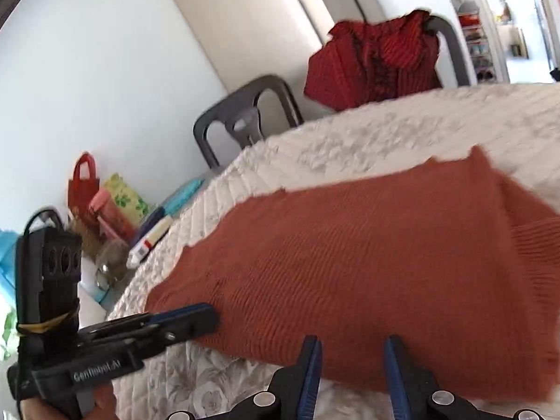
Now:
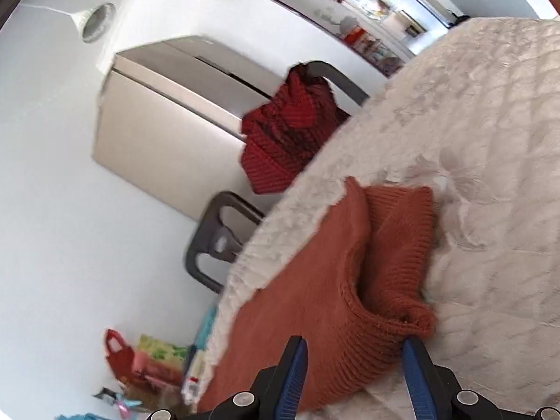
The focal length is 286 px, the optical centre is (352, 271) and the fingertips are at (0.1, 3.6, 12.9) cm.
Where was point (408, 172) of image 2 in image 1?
[542, 186]
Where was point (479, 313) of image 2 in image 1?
out of view
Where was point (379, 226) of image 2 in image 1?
[518, 223]
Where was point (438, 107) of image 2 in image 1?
out of view
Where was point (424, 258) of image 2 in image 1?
out of view
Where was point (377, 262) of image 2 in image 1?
[507, 257]
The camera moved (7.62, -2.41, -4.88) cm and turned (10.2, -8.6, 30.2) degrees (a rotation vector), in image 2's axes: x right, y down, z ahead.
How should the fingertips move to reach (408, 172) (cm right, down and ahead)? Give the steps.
Match in image 1: (542, 186)
Lens distortion: too large to triangulate
Depth by eye ~ 21.3 cm
Right of the camera ~ 4.5 cm
Down from the camera ~ -7.9 cm
Offset = (right, down, depth) - fingertips = (4.5, -7.9, 21.3) - (0.1, 3.6, 12.9) = (4.4, -11.5, 8.4) cm
Between the fingers? no
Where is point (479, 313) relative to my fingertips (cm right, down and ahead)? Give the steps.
Match in image 1: out of view, so can't triangulate
Depth by eye ~ 11.1 cm
Right of the camera ~ 5.4 cm
Down from the camera ~ 1.7 cm
Offset = (right, down, depth) - fingertips = (5.4, 1.7, 11.1) - (0.1, 3.6, 12.9) = (5.3, -1.9, -1.8) cm
Between the fingers? no
